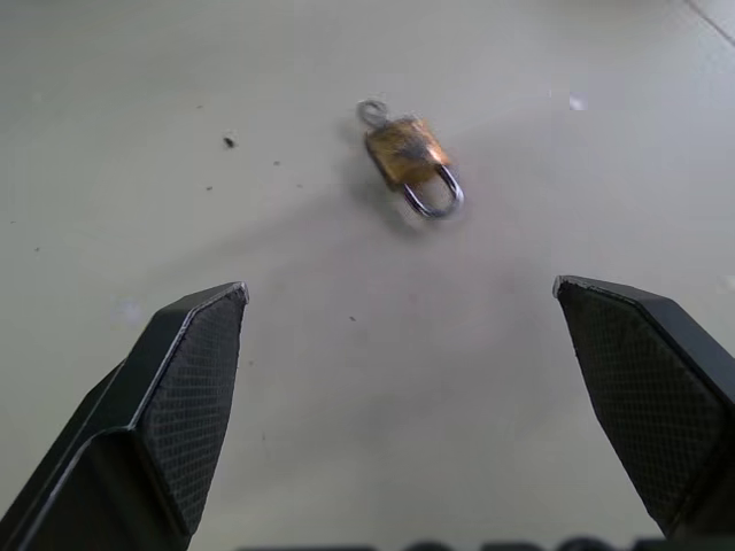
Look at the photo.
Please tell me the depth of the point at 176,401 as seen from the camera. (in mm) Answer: ~67 mm
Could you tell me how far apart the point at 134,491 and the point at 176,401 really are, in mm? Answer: ~13 mm
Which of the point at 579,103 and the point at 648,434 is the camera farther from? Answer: the point at 579,103
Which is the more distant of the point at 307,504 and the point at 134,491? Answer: the point at 307,504
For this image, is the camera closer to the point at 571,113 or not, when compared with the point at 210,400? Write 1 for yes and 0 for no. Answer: 0
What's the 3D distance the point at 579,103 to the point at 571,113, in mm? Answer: ~7 mm
